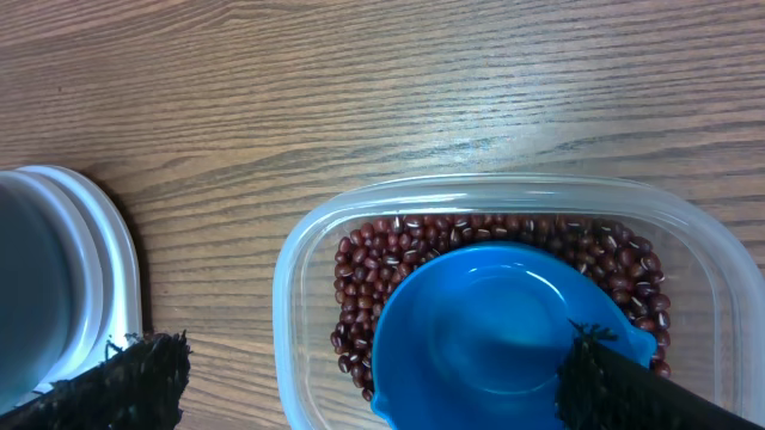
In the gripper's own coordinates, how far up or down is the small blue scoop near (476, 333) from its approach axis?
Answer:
down 3.4 cm
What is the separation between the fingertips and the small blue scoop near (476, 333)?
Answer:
6.8 cm
